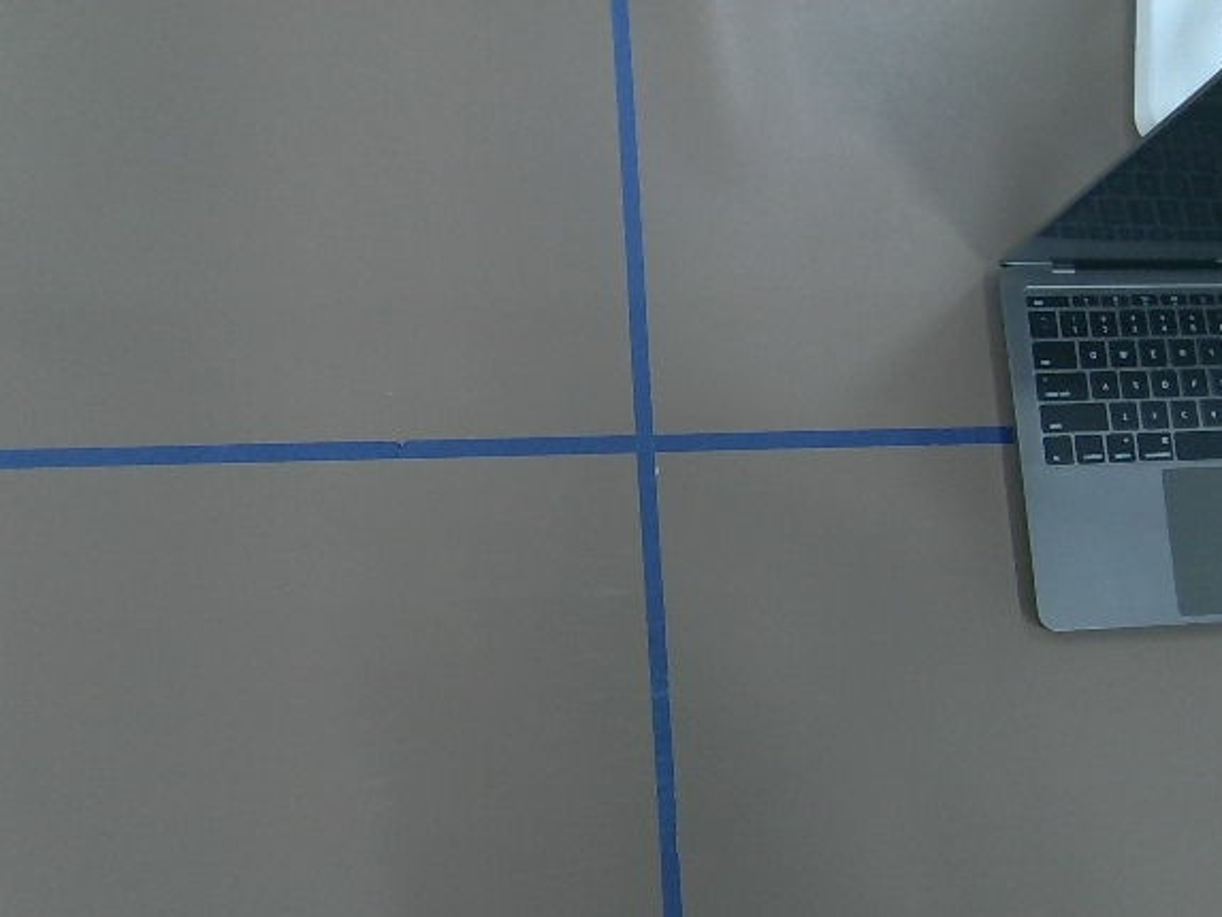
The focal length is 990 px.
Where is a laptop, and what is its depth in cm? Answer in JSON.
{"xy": [1124, 297], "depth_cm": 58.4}
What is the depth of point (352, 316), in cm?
53.9
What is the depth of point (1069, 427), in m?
0.570
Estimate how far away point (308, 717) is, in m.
0.512
